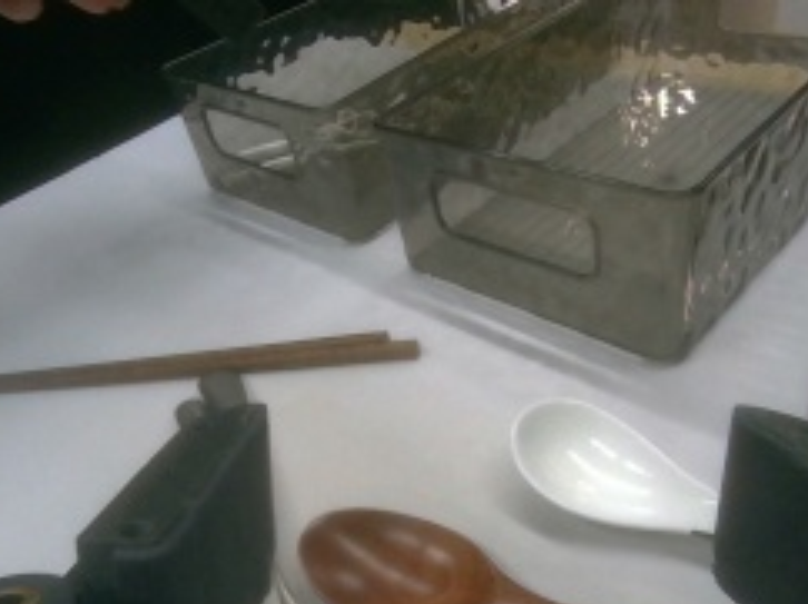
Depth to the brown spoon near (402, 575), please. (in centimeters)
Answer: 21.9 centimeters or so.
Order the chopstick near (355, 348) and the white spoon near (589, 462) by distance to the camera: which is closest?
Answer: The closer one is the white spoon.
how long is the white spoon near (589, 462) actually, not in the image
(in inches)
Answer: close to 2.6 inches
